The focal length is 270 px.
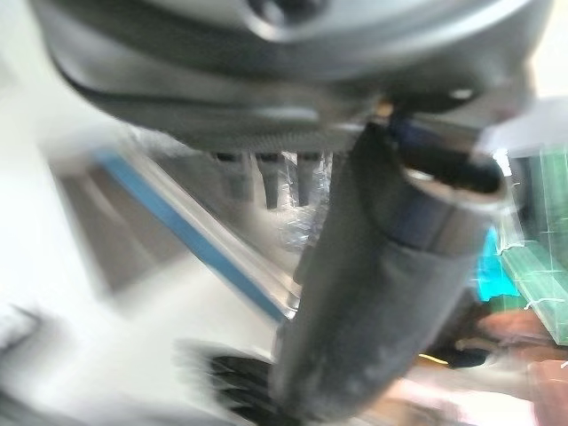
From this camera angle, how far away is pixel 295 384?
3.17 inches

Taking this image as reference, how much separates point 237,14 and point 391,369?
0.073 metres

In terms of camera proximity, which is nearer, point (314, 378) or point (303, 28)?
point (303, 28)

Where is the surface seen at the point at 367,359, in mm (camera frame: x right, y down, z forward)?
(17, 32, 65)

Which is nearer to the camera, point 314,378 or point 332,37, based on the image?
point 332,37

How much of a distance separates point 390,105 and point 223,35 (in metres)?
0.030

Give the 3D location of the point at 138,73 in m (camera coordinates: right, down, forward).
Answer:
(-0.027, -0.026, 0.046)

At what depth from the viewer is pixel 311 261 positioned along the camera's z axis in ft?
0.213

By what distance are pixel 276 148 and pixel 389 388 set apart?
65mm

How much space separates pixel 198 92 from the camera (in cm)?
4.8

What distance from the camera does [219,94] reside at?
4.8 cm

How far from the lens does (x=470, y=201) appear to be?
4.2 centimetres

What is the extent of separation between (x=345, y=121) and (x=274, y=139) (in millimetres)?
16

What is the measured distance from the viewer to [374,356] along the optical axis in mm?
64

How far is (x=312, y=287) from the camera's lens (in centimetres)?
6.6

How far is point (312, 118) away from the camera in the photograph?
5.3 cm

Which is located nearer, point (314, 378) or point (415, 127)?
point (415, 127)

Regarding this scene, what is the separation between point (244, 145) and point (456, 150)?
43mm

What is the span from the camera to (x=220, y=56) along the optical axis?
0.042 meters

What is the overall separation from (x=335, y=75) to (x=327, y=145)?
0.019 metres

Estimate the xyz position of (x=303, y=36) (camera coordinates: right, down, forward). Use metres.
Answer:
(0.001, -0.027, 0.039)
